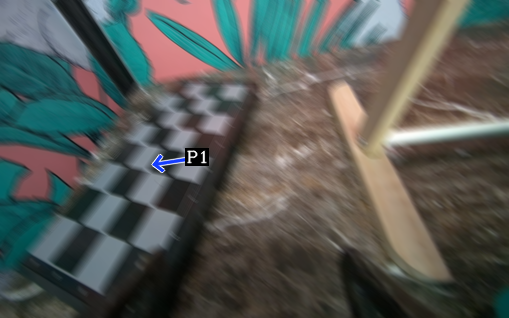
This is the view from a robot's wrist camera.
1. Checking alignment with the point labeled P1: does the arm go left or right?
left
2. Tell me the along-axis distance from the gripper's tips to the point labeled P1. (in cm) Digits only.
11.1
